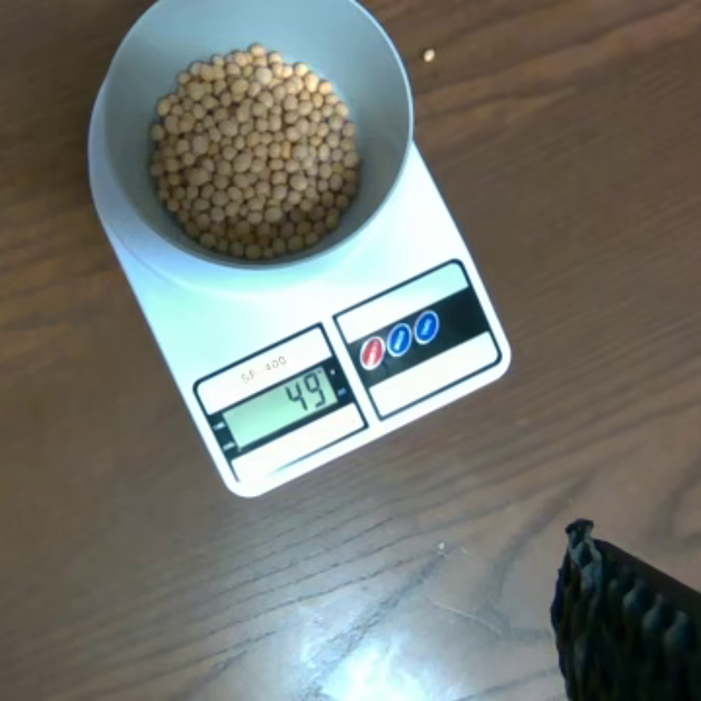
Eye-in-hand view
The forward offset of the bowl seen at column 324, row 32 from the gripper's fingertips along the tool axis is 0.224m.
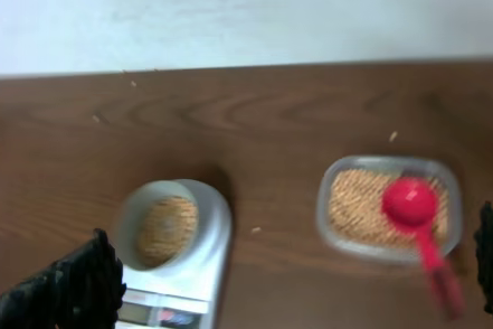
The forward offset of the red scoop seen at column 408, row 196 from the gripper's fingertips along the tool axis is 0.295m.
